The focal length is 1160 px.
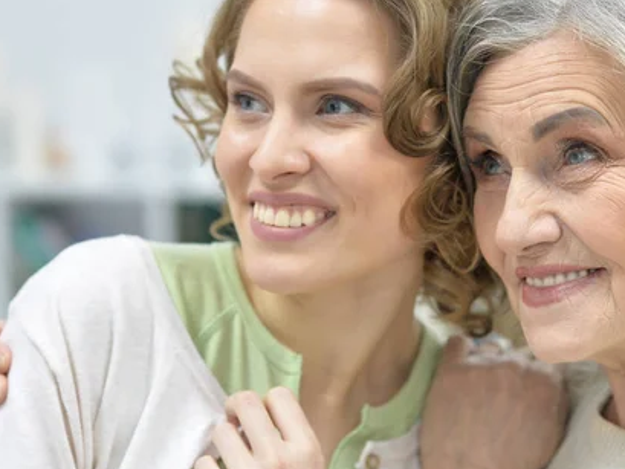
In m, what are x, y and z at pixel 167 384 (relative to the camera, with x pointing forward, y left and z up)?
(1.54, 0.19, -0.20)

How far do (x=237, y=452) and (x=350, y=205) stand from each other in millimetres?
352

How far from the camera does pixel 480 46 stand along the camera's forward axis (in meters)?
1.47

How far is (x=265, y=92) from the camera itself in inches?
60.4

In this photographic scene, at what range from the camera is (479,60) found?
4.89 ft

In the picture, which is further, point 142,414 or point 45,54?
point 45,54

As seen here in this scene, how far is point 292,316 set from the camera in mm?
1651

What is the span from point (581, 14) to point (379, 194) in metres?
0.35

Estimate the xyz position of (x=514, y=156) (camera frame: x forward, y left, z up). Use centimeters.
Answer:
(143, -25, 10)

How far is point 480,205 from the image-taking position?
1547mm

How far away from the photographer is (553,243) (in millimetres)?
1404

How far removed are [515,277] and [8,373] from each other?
0.66m

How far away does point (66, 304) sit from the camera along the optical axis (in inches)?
58.5

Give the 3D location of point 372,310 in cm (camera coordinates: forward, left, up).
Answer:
(171, -9, -11)

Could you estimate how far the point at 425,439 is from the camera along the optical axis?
1690 mm

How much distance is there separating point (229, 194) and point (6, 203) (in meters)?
2.69

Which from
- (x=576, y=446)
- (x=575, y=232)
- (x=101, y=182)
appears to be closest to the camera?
(x=575, y=232)

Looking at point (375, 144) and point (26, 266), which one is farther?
point (26, 266)

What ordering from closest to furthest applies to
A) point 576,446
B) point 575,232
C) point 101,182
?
point 575,232
point 576,446
point 101,182

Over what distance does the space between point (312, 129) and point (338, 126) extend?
4 cm

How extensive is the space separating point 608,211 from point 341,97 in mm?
383

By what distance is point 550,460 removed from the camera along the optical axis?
168 cm

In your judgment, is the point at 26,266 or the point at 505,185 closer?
the point at 505,185
